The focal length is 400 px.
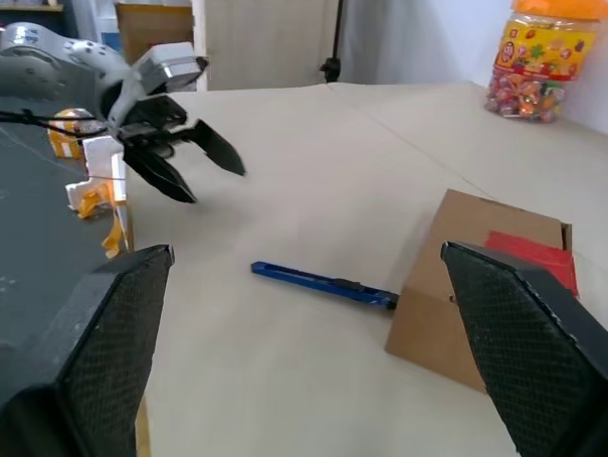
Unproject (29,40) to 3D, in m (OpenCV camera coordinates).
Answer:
(-0.228, -0.156, 0.316)

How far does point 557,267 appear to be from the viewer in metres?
0.265

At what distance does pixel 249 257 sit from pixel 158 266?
0.870ft

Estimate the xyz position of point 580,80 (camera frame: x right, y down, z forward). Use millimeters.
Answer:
(550, -296, 789)

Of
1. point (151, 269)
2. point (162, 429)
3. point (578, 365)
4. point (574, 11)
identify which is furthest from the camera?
point (574, 11)

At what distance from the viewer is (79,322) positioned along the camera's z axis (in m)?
0.060

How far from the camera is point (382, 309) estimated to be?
1.032ft

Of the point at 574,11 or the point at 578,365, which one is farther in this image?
the point at 574,11

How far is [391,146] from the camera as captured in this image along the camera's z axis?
2.018ft

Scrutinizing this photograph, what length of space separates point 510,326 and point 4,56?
40.1 centimetres

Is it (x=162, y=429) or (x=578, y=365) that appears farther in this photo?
(x=162, y=429)

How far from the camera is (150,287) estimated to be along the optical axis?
86 millimetres

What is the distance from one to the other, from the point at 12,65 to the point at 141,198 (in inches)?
6.22

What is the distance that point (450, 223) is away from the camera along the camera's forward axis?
12.79 inches

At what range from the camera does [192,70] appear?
0.299 meters

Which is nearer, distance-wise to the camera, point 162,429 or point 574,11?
point 162,429

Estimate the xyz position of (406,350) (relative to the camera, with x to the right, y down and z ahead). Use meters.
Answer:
(0.069, 0.083, 0.269)

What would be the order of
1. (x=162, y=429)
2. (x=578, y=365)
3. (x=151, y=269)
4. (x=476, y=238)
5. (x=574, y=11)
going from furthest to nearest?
(x=574, y=11) → (x=476, y=238) → (x=162, y=429) → (x=151, y=269) → (x=578, y=365)

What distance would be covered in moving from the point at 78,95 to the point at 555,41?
777 millimetres

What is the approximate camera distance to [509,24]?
2.479 feet

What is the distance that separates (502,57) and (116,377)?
895mm

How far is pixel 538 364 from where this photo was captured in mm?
67

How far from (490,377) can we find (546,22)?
2.749 feet
